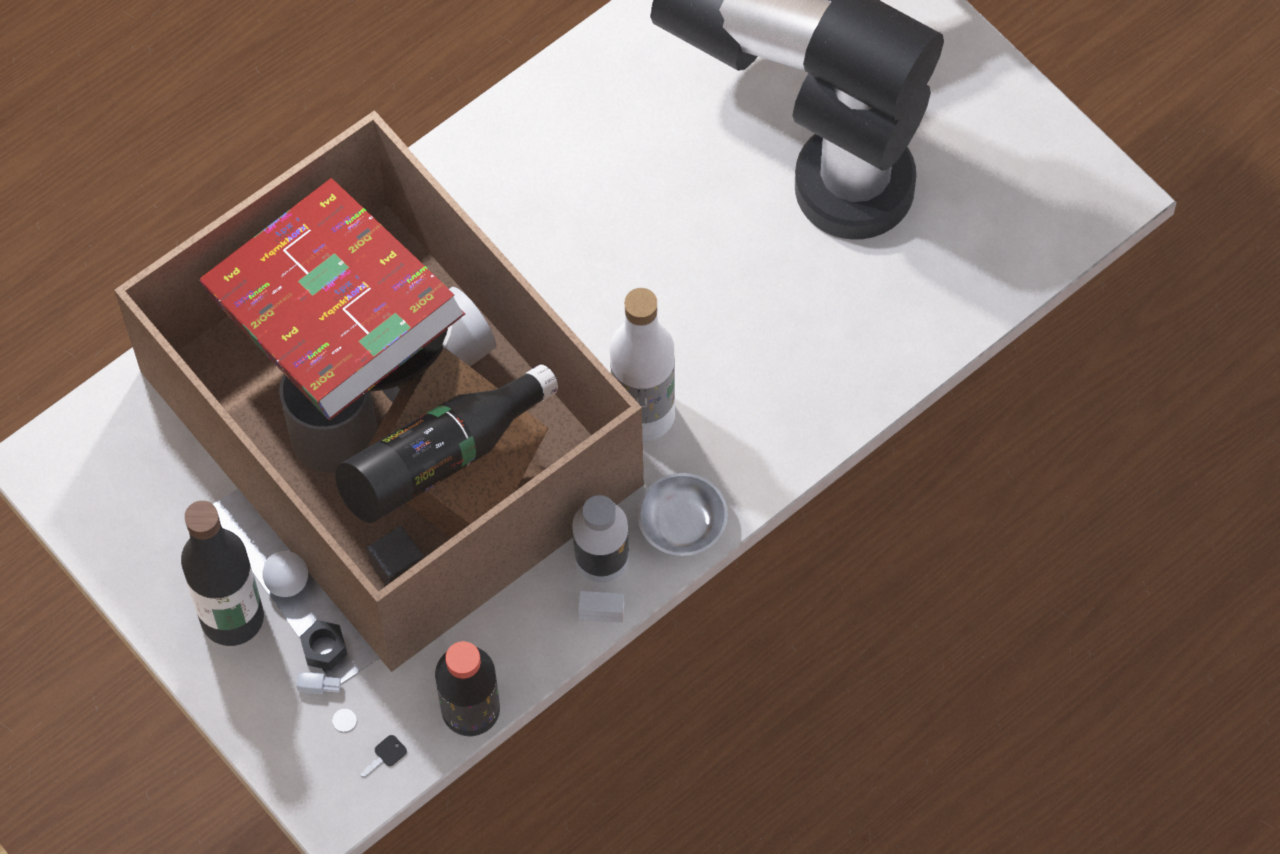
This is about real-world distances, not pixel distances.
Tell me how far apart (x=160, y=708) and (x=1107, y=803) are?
109.3 centimetres

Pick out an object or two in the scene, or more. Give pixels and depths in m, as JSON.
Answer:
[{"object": "key", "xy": [386, 753], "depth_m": 3.275}, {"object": "bottle", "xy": [467, 689], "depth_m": 3.196}]

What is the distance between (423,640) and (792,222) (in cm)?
56.6

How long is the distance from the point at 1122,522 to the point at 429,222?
1.153m

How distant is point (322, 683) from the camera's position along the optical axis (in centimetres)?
329.1

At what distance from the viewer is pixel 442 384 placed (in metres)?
3.291

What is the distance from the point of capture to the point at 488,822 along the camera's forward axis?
4077 mm

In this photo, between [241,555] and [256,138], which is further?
[256,138]

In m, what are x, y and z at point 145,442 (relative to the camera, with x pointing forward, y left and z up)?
(3.415, 0.471, -0.015)

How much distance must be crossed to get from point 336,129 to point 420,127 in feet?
0.344

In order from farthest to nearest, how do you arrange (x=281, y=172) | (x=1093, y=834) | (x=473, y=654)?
(x=281, y=172)
(x=1093, y=834)
(x=473, y=654)

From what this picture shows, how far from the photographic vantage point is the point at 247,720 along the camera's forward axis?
3294mm

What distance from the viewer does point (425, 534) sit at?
3.368 meters

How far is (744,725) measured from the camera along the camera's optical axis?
13.528ft

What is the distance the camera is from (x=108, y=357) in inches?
170.68

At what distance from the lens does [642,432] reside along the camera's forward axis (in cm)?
339.1

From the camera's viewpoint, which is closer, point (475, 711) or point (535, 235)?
point (475, 711)

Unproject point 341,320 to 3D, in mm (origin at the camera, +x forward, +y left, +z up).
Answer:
(3230, 269, 96)
